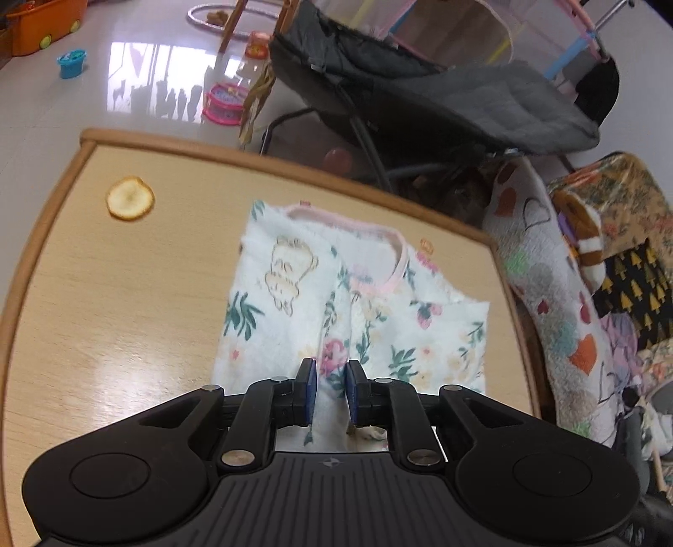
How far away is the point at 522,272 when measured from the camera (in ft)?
2.766

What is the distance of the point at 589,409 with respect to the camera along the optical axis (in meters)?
0.589

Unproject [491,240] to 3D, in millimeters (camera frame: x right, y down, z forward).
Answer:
(220, -71, 395)

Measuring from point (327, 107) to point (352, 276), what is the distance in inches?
17.47

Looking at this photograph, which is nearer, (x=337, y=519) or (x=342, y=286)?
(x=337, y=519)

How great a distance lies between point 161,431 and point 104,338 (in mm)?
127

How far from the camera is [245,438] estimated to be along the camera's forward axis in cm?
6.8

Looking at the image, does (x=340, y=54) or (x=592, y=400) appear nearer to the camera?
(x=592, y=400)

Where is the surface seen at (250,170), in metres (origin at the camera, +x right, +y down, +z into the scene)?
(-0.073, -0.108, 0.258)

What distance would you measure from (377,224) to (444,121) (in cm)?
42.1

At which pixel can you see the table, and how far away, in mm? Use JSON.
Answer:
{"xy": [125, 294], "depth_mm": 167}

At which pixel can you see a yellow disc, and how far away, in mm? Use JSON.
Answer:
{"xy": [130, 197], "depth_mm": 190}

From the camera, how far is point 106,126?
2.393 ft

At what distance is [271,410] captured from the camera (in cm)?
8.6

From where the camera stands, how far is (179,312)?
180mm

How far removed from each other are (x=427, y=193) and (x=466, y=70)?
553 mm

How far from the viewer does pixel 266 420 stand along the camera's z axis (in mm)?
77

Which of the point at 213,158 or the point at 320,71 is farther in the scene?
the point at 320,71

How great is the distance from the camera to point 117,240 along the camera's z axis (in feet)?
0.582
